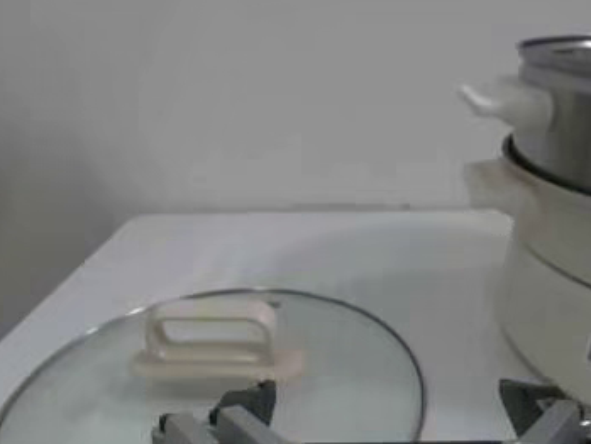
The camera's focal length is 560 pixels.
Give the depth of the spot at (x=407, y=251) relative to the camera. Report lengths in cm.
59.5 centimeters.
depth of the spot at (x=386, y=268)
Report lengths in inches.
Its depth is about 22.0 inches.
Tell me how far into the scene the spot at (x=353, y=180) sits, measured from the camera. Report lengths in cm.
Roughly 70.2 centimeters.
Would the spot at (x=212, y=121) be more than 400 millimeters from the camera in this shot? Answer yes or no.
yes
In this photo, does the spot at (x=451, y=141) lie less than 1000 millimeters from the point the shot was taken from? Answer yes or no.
yes
